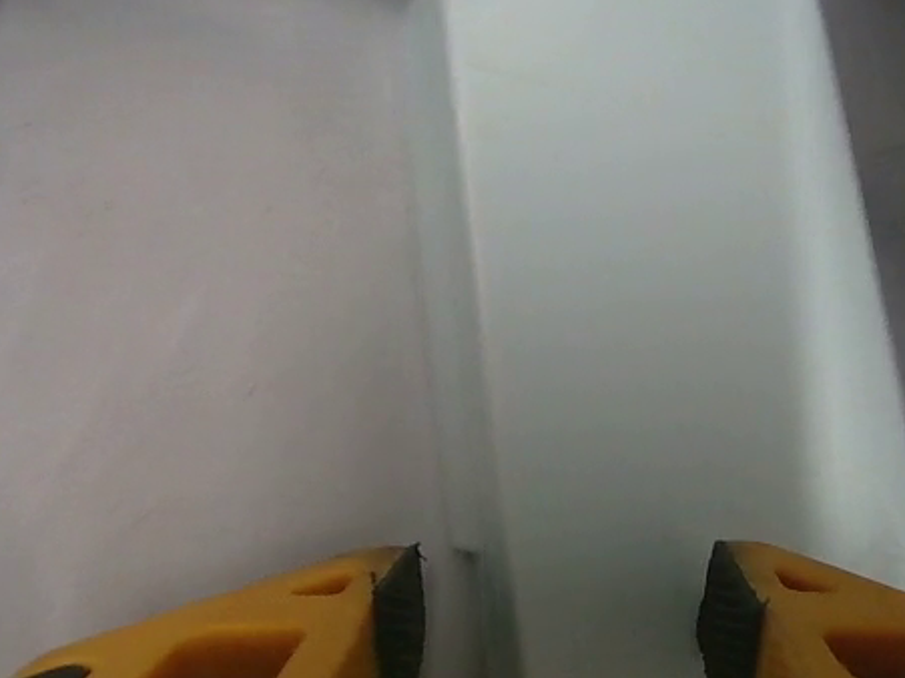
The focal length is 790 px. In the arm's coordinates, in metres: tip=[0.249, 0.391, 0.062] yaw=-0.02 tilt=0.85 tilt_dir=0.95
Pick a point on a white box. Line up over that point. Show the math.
White box: pixel (625, 181)
Going straight down, the gripper lands at: (560, 579)
Offset right in the picture ≈ 0.009 m
Offset up in the picture ≈ 0.051 m
Picture right, in the arm's axes = (cos(yaw), sin(yaw)) = (cos(-0.02), sin(-0.02)) = (1.000, -0.020)
Picture up, in the arm's axes = (-sin(yaw), cos(yaw)) = (0.020, 1.000)
Move = offset right × picture right + offset up × picture up = 0.009 × (1.000, -0.020) + 0.051 × (0.020, 1.000) = (0.010, 0.051) m
Target = tip + move = (0.249, 0.391) + (0.010, 0.051) = (0.259, 0.442) m
Length of the move = √(0.010² + 0.051²) = 0.052 m
Lined up before the move (within 0.02 m)? 0.052 ≥ 0.02, so no
